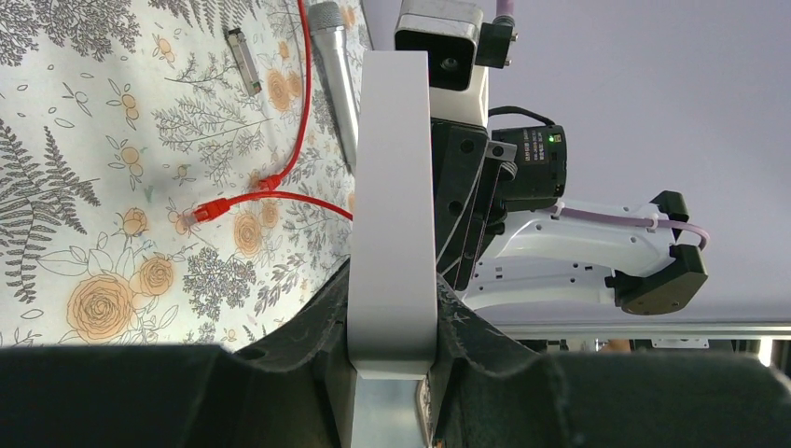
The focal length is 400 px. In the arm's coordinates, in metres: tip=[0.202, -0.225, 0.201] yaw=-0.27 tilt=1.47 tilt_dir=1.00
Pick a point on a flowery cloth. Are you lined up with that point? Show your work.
Flowery cloth: pixel (138, 135)
Where the gripper would land, going straight down: (36, 306)
Offset right in the picture ≈ 0.024 m
Offset up in the picture ≈ 0.121 m
Picture right, in the arm's axes = (cos(yaw), sin(yaw)) = (cos(-0.27), sin(-0.27)) = (0.964, -0.267)
Picture up, in the arm's axes = (-sin(yaw), cos(yaw)) = (0.267, 0.964)
Move = offset right × picture right + offset up × picture up = 0.024 × (0.964, -0.267) + 0.121 × (0.267, 0.964) = (0.055, 0.110) m
New position = tip + move = (0.202, -0.225) + (0.055, 0.110) = (0.257, -0.115) m
Length of the move = √(0.055² + 0.110²) = 0.123 m
Lined up (within 0.02 m)? 0.123 ≥ 0.02, so no
